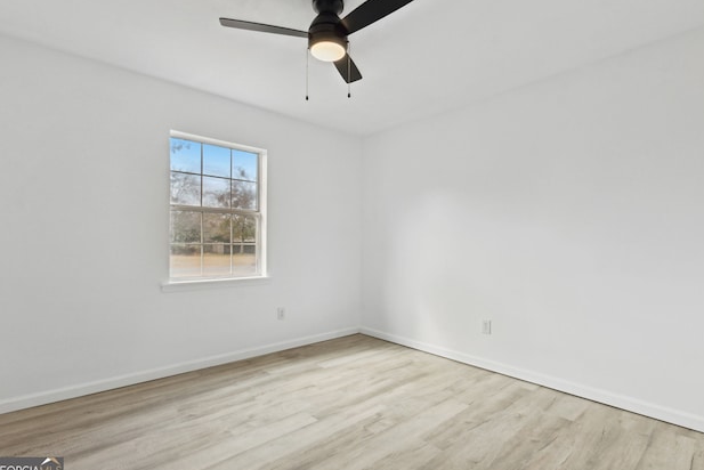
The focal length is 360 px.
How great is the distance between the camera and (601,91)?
2786 millimetres

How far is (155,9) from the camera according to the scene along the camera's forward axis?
2265 mm

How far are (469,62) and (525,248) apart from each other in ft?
5.46

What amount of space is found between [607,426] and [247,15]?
3606 mm

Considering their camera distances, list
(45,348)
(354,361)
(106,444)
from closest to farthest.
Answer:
(106,444)
(45,348)
(354,361)

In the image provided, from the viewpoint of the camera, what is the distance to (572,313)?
2.91m

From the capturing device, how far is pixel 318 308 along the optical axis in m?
4.39

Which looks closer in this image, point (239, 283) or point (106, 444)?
point (106, 444)

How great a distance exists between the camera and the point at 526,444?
7.13ft

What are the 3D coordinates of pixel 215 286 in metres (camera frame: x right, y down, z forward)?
(-1.34, 0.51, 3.53)

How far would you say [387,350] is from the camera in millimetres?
4032

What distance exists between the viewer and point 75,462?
1.97 metres

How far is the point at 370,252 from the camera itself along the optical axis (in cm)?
473

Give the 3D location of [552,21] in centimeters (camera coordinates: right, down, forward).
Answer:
(130, -139, 232)

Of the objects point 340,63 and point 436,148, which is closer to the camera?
point 340,63

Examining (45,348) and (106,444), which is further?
(45,348)

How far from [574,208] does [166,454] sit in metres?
3.36

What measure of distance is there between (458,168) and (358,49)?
65.1 inches

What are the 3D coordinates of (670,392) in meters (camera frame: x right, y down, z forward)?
(2.20, 1.09, 2.44)

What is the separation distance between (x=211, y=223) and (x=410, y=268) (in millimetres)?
2241

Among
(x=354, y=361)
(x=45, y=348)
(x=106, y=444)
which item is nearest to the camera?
(x=106, y=444)

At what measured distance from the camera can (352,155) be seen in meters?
4.77

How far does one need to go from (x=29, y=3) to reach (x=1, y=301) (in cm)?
197
